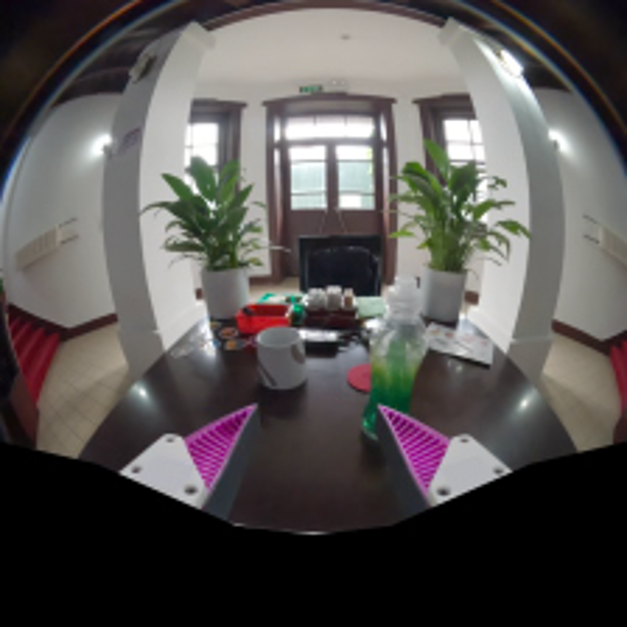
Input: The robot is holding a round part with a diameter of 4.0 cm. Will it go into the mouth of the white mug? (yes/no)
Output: Yes.
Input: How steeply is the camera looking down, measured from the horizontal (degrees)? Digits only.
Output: 23
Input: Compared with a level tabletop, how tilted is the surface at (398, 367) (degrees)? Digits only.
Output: 87
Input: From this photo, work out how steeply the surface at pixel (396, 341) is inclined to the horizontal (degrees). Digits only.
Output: 68
